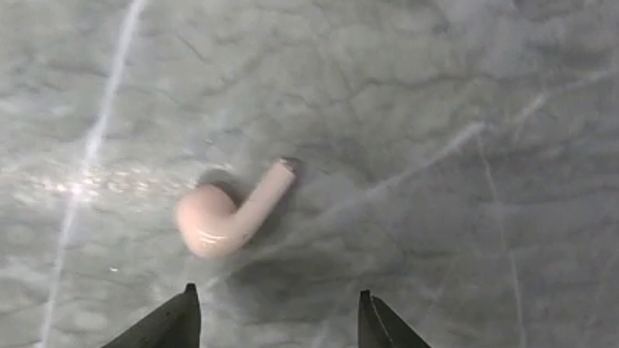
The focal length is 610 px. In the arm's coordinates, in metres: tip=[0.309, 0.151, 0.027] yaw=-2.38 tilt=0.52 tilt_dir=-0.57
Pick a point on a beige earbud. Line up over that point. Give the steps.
Beige earbud: at (215, 226)
Going straight down, the gripper lands at: (285, 283)
Error right in the image ≈ -0.017 m
Error up in the image ≈ 0.018 m
Image right, in the arm's axes = (cos(yaw), sin(yaw)) = (cos(-2.38), sin(-2.38)) = (-0.724, -0.690)
Image up, in the arm's axes = (-sin(yaw), cos(yaw)) = (0.690, -0.724)
Move = error right × image right + error up × image up = -0.017 × (-0.724, -0.690) + 0.018 × (0.690, -0.724) = (0.025, -0.001) m
Target = tip + move = (0.309, 0.151) + (0.025, -0.001) = (0.334, 0.150) m
Length of the move = √(0.025² + (-0.001)²) = 0.025 m
Lined up already (within 0.02 m)? 0.025 ≥ 0.02, so no
